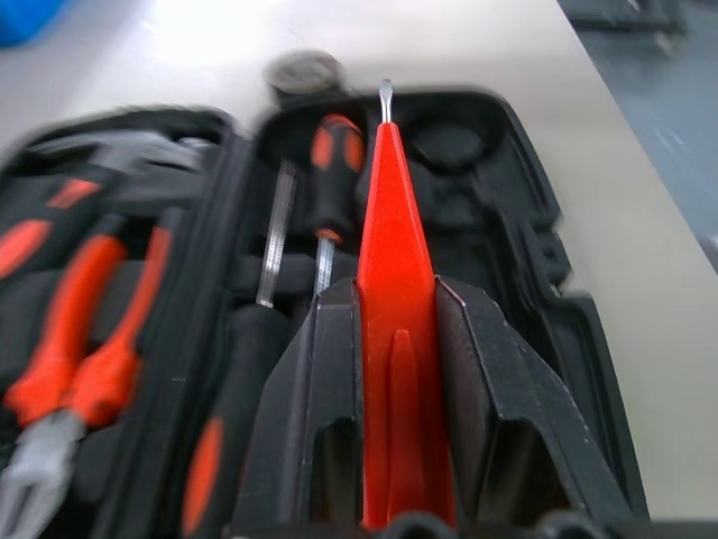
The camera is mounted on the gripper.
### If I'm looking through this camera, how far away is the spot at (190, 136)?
Around 25.5 cm

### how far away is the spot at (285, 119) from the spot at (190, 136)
Around 5.7 cm

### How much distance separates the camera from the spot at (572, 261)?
Around 19.9 cm

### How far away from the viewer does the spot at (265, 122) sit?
Around 24.1 cm

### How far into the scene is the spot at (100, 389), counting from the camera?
Around 15.3 cm

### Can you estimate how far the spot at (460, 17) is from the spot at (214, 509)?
Around 38.4 cm

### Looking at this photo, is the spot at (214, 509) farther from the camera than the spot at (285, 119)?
No

